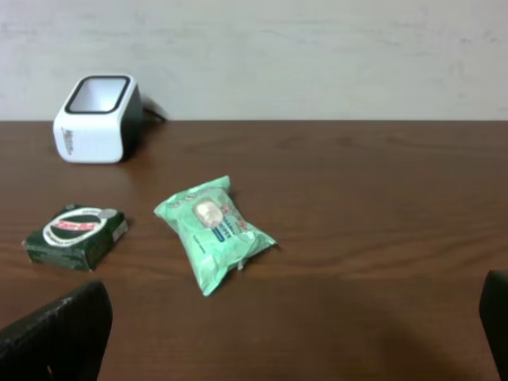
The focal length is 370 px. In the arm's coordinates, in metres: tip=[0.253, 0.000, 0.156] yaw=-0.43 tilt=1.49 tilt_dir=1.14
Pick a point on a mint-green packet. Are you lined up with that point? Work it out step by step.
Mint-green packet: pixel (220, 239)
Spot straight below the gripper: below the image
Error right in the image ≈ -0.059 m
Error up in the image ≈ 0.181 m
Image right, in the arm's axes = (cos(yaw), sin(yaw)) = (cos(-0.43), sin(-0.43)) = (0.909, -0.417)
Image up, in the arm's axes = (-sin(yaw), cos(yaw)) = (0.417, 0.909)
Move = error right * image right + error up * image up = -0.059 * (0.909, -0.417) + 0.181 * (0.417, 0.909) = (0.022, 0.189) m
New position = tip + move = (0.253, 0.000) + (0.022, 0.189) = (0.275, 0.189) m
Distance to move = sqrt(0.022^2 + 0.189^2) = 0.190 m
Lined up (within 0.02 m)? 0.190 >= 0.02, so no
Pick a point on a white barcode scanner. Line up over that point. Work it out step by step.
White barcode scanner: pixel (98, 121)
Spot straight below the gripper: below the image
Error right in the image ≈ -0.241 m
Error up in the image ≈ 0.367 m
Image right, in the arm's axes = (cos(yaw), sin(yaw)) = (cos(-0.43), sin(-0.43)) = (0.909, -0.417)
Image up, in the arm's axes = (-sin(yaw), cos(yaw)) = (0.417, 0.909)
Move = error right * image right + error up * image up = -0.241 * (0.909, -0.417) + 0.367 * (0.417, 0.909) = (-0.066, 0.434) m
New position = tip + move = (0.253, 0.000) + (-0.066, 0.434) = (0.187, 0.434) m
Distance to move = sqrt((-0.066)^2 + 0.434^2) = 0.439 m
Lined up before the move (within 0.02 m)? 0.439 >= 0.02, so no
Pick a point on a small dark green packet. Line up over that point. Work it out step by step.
Small dark green packet: pixel (76, 239)
Spot straight below the gripper: below the image
Error right in the image ≈ -0.189 m
Error up in the image ≈ 0.186 m
Image right, in the arm's axes = (cos(yaw), sin(yaw)) = (cos(-0.43), sin(-0.43)) = (0.909, -0.417)
Image up, in the arm's axes = (-sin(yaw), cos(yaw)) = (0.417, 0.909)
Move = error right * image right + error up * image up = -0.189 * (0.909, -0.417) + 0.186 * (0.417, 0.909) = (-0.094, 0.248) m
New position = tip + move = (0.253, 0.000) + (-0.094, 0.248) = (0.159, 0.248) m
Distance to move = sqrt((-0.094)^2 + 0.248^2) = 0.265 m
Lined up before the move (within 0.02 m)? 0.265 >= 0.02, so no
